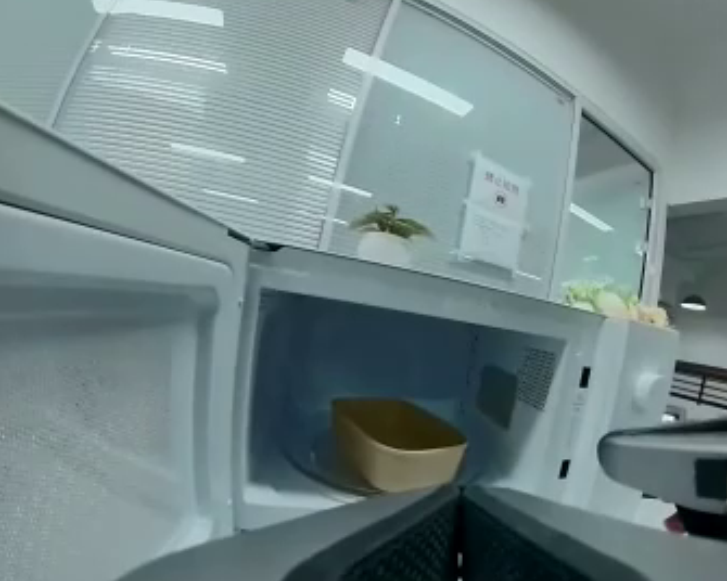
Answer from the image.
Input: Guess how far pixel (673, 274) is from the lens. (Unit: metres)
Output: 2.683 m or so.
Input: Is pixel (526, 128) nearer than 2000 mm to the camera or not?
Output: Yes.
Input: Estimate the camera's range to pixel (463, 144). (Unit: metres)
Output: The depth is 1.318 m.
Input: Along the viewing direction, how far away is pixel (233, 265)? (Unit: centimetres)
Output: 21.2 cm or so.
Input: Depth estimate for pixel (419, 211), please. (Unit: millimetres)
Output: It's about 1271 mm away.
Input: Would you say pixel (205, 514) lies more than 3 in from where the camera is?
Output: Yes.
